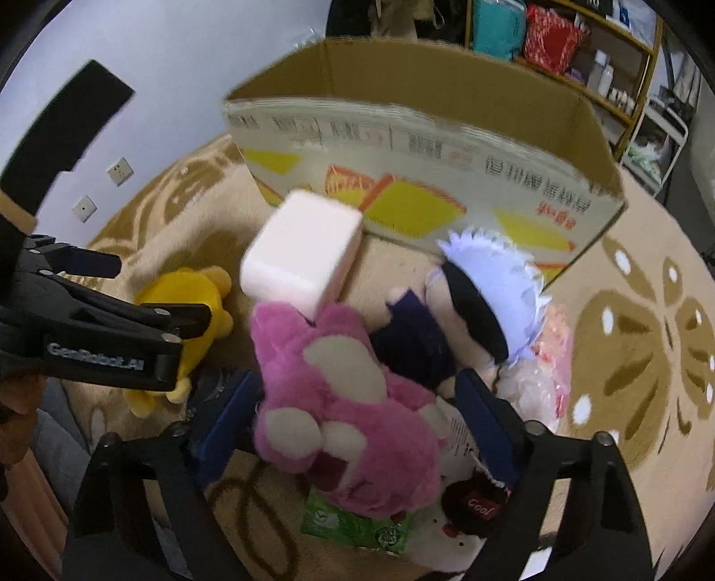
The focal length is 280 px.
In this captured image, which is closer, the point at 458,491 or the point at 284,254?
the point at 458,491

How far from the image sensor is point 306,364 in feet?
0.360

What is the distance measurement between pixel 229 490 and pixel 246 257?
14.9 cm

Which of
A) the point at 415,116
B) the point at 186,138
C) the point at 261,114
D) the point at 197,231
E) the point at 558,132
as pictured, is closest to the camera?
the point at 415,116

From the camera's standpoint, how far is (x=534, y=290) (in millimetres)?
129

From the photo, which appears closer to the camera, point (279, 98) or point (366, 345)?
point (366, 345)

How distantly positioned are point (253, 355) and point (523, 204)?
184mm

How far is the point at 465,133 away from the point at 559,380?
0.145 meters

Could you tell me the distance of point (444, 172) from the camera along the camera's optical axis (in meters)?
0.122

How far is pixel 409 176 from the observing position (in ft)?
0.445

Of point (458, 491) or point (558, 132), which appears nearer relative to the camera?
point (458, 491)

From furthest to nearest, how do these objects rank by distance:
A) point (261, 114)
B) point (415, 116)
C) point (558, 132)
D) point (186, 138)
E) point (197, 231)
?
point (186, 138) > point (197, 231) > point (558, 132) > point (261, 114) > point (415, 116)

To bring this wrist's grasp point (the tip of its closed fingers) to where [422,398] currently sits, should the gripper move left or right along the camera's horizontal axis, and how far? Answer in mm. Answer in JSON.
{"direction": "right", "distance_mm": 27}

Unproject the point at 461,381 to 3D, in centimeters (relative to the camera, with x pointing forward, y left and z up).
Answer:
(10.2, -4.2, -3.4)

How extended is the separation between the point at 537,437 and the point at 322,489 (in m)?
0.072

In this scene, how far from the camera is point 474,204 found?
0.132 m

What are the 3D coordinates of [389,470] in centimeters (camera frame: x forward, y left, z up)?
(7.6, -1.0, -5.6)

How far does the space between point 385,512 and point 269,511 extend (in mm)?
98

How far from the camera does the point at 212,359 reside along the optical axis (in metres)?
0.171

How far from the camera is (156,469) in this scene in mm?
48

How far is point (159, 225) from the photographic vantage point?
0.263m

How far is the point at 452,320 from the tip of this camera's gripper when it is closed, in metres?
0.055

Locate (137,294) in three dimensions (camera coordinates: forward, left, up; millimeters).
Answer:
(156, 162, 1)

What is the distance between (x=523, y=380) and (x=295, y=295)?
0.135 m

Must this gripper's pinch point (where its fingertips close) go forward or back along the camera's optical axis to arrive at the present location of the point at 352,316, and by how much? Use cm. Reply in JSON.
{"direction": "forward", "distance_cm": 1.9}

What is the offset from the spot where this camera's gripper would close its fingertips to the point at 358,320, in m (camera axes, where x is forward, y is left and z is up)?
(0.021, 0.000, 0.024)

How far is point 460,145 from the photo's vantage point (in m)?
0.102
